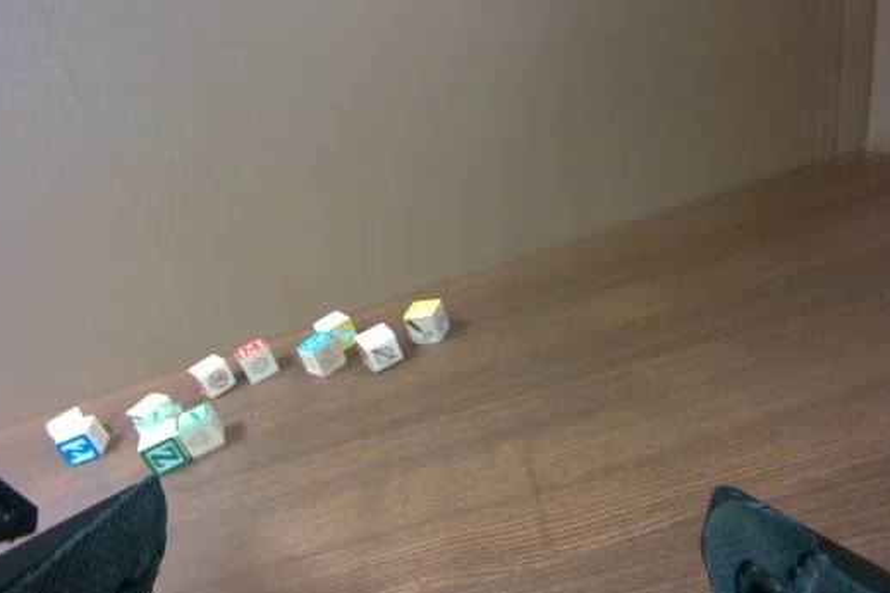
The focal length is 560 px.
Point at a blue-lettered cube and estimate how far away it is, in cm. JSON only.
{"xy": [79, 435], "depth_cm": 51.8}
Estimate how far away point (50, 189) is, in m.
0.55
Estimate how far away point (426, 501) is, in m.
0.35
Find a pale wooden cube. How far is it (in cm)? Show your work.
Location: (380, 351)
Edge pixels: (369, 328), (388, 367)
Size in the image = √((388 − 369)² + (367 − 328)²) = 43 px
Real size ≈ 3.9 cm
Depth = focal length × real size ÷ size in the image = 560 × 3.9 ÷ 43 = 50.8 cm
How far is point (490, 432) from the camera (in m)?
0.39
